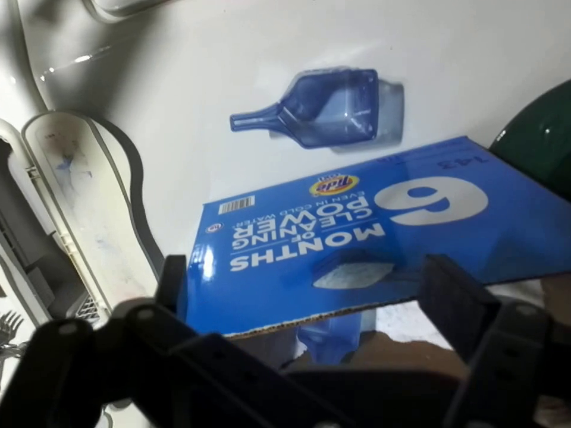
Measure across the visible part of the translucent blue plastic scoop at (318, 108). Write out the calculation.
Actual span ~ 13.3 cm
Edge pixels: (230, 117), (378, 102)
Span in the image = sqrt((378 - 230)**2 + (117 - 102)**2) = 149 px
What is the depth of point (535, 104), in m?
0.430
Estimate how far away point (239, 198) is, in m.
0.481
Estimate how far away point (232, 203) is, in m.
0.476
